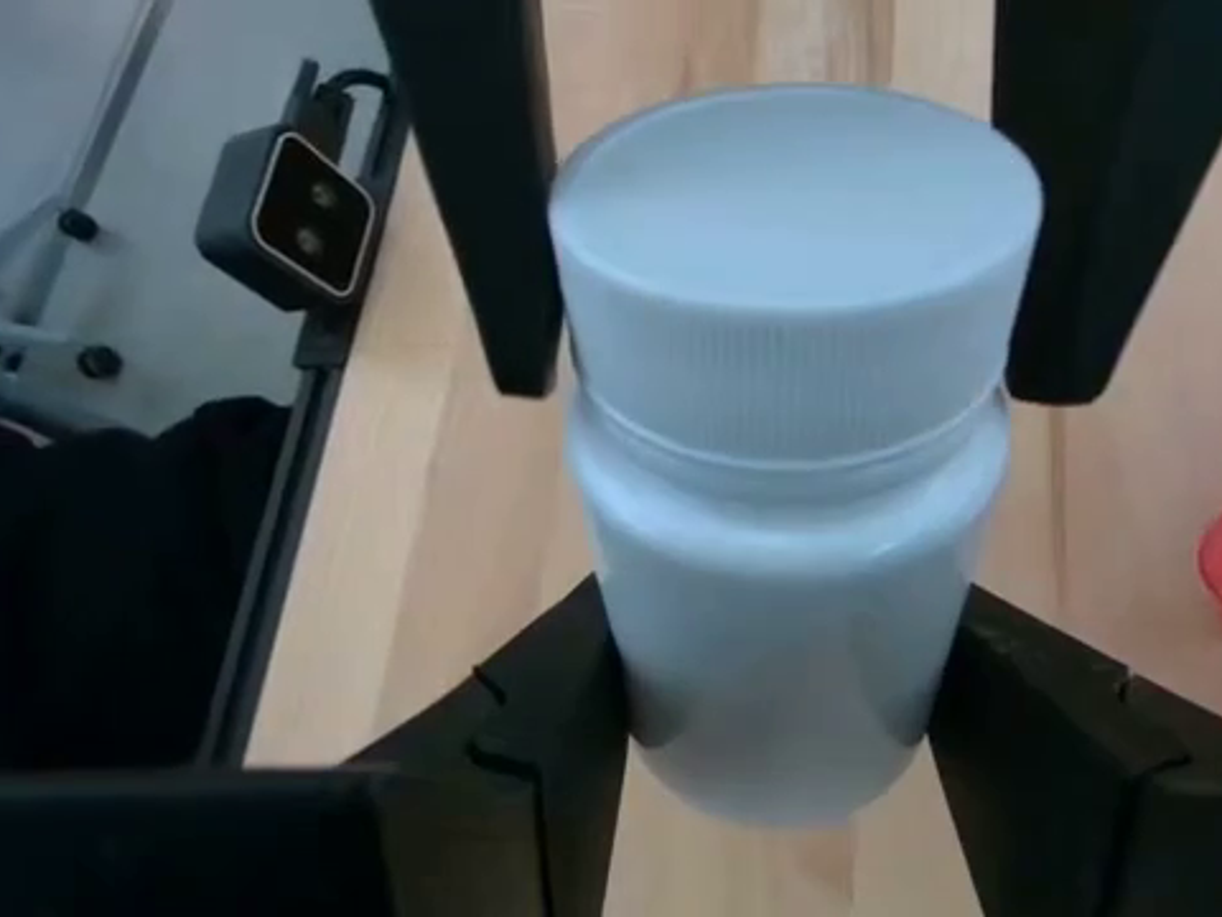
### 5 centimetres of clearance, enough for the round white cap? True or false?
true

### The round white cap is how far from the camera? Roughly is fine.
Approximately 6 centimetres.

